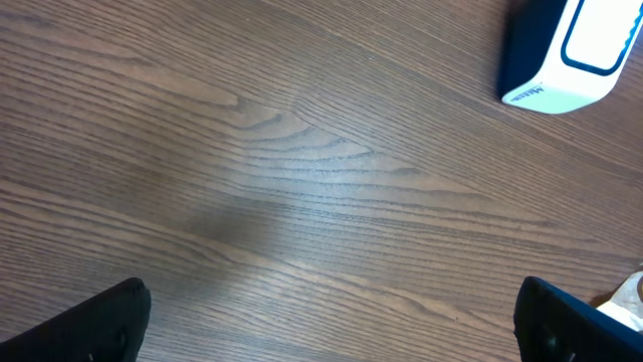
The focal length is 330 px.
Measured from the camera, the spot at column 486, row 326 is 0.346 meters away.
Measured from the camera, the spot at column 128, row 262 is 0.258 meters away.
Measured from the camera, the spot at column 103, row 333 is 0.073 meters away.
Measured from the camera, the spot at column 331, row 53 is 0.303 meters away.
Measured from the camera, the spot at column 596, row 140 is 0.388 meters away.
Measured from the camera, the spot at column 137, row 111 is 0.260 meters away.
